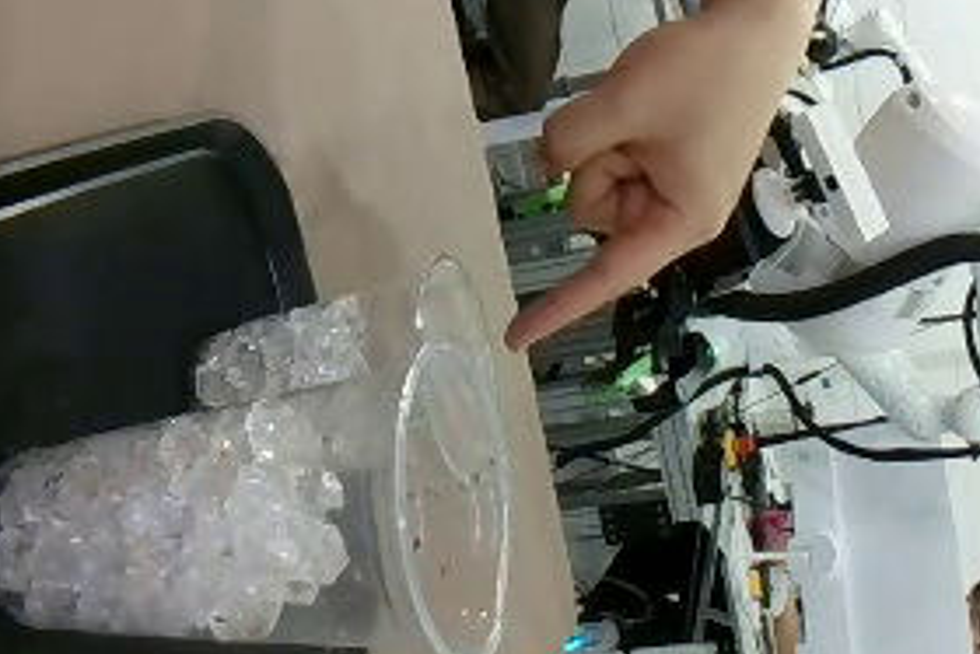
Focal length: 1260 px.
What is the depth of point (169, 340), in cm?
48.8
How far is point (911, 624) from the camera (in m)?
2.514
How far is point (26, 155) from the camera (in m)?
0.380
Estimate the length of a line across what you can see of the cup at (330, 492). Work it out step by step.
Actual size ≈ 15.6 cm
Endpoints: (10, 460), (505, 510)
Size in the image = √((505 − 10)² + (510 − 460)²) = 498 px
